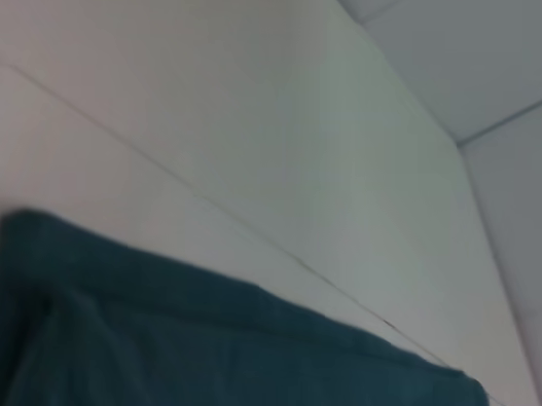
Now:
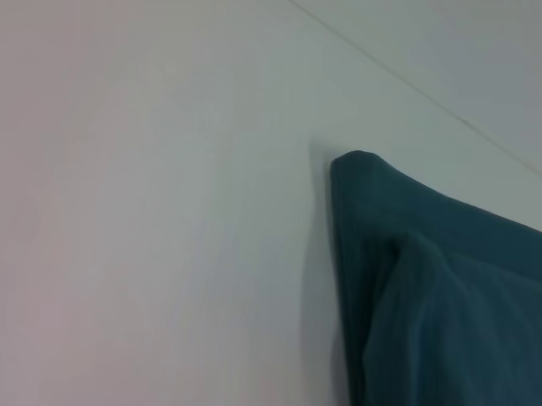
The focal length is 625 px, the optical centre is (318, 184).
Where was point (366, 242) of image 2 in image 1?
[23, 296]
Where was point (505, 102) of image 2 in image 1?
[211, 152]
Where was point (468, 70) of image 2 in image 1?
[178, 121]
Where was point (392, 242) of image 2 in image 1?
[48, 297]
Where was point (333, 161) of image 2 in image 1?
[3, 219]
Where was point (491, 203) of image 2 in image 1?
[177, 249]
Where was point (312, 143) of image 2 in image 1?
out of view
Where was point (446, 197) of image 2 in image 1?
[128, 247]
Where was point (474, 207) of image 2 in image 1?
[157, 254]
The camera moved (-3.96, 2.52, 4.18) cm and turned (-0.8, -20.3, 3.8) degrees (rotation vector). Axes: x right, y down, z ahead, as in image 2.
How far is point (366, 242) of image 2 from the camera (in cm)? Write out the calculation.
Same point in image 1: (23, 296)
Lens distortion: small
Corrected for the turn = (23, 296) rotated by (0.8, 20.3, -3.8) degrees = (271, 288)
Parallax in x = 271 - 366 = -95 px
Pixels from centre = 271 - 318 = -47 px
Depth = (focal length · move right - pixels from centre · move ahead) / parallax = (625 · (-3.96) - (-47) · 4.18) / (-95) = (-2475 - (-196.46)) / (-95) = -2278.54 / (-95) = 24.0 cm
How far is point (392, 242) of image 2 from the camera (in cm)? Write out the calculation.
Same point in image 1: (48, 297)
Lens distortion: small
Corrected for the turn = (48, 297) rotated by (0.8, 20.3, -3.8) degrees = (292, 289)
Parallax in x = 292 - 392 = -100 px
Pixels from centre = 292 - 318 = -26 px
Depth = (focal length · move right - pixels from centre · move ahead) / parallax = (625 · (-3.96) - (-26) · 4.18) / (-100) = (-2475 - (-108.68)) / (-100) = -2366.32 / (-100) = 23.7 cm
